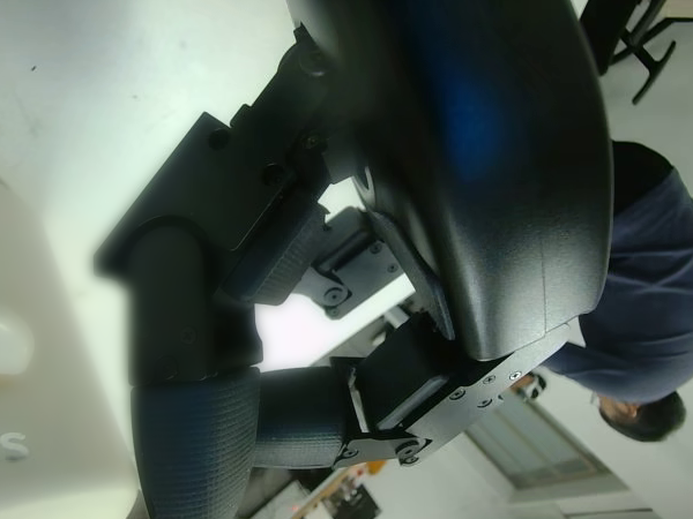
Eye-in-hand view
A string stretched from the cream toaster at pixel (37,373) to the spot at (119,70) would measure 15.0 centimetres.
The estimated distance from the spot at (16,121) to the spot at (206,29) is 10.5 centimetres.
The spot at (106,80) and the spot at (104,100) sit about 1.1 centimetres from each other.
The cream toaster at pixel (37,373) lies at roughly 11.5 centimetres from the camera.
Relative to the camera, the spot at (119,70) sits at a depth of 17.7 centimetres.
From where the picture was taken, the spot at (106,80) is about 17.6 centimetres away.
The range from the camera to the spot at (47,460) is 9.8 centimetres.
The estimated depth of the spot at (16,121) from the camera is 16.2 centimetres.
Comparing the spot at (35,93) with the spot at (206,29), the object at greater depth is the spot at (206,29).
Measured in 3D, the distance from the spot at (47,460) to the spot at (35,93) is 16.2 centimetres.
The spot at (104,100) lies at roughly 18.1 centimetres from the camera.
